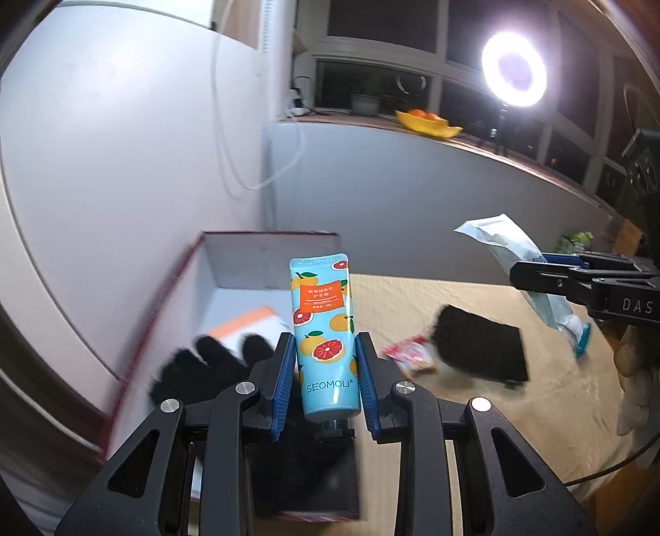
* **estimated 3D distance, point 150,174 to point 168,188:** 0.04 m
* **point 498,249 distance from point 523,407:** 0.24 m
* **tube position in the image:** 323,330
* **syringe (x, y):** Can't see any syringe
